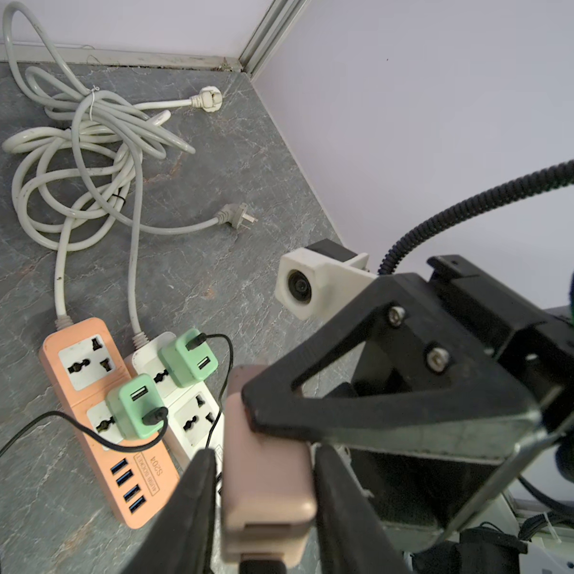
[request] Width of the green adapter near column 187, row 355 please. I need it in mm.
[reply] About 42 millimetres, judging by the image.
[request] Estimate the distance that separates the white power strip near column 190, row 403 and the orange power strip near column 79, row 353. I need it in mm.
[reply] 106 millimetres
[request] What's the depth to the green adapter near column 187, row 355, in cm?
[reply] 27.2 centimetres.
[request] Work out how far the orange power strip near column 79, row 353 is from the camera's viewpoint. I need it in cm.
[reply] About 26.6 centimetres.
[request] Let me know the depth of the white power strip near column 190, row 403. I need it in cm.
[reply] 30.6 centimetres from the camera.
